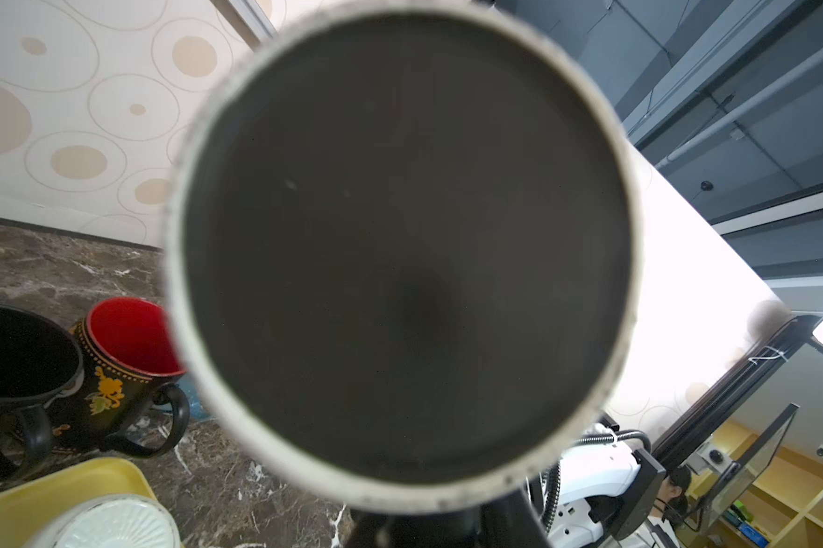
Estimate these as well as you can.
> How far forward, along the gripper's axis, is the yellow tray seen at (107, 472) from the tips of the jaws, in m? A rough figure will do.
0.14 m along the approach axis.
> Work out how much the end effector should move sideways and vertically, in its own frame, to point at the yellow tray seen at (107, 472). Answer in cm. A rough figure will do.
Shift 34 cm left and 22 cm down.
